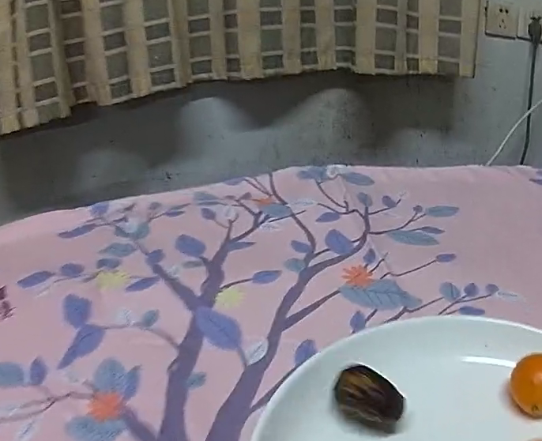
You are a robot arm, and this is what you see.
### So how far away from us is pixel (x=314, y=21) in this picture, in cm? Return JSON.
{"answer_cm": 93.8}

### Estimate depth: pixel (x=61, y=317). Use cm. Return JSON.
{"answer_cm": 39.2}

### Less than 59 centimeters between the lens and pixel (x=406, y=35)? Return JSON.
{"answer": false}

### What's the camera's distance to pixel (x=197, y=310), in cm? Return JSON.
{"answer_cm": 38.7}

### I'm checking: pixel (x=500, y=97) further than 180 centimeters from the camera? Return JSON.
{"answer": false}

